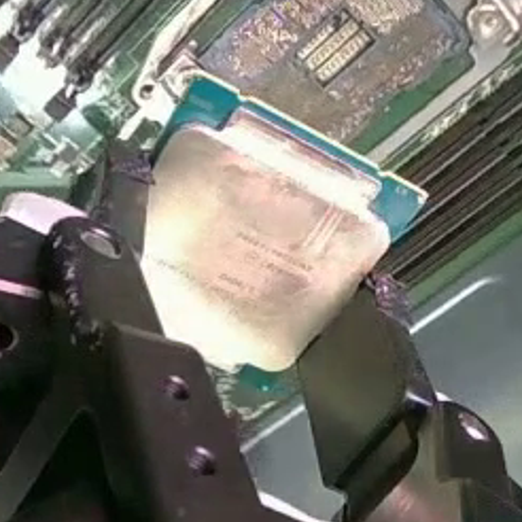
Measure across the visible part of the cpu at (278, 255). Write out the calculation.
Physical span ≈ 4.1 cm
Edge pixels: (149, 183), (349, 294)
Apparent span = √((349 − 149)² + (294 − 183)²) = 229 px
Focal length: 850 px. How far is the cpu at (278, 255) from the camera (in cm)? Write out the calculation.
Distance = focal length × physical span ÷ apparent span = 850 × 4.1 ÷ 229 = 15.2 cm
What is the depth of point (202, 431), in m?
0.082
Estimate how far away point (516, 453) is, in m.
0.227
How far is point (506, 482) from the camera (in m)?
0.111
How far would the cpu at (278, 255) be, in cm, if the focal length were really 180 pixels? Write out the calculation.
Distance = focal length × physical span ÷ apparent span = 180 × 4.1 ÷ 229 = 3.2 cm
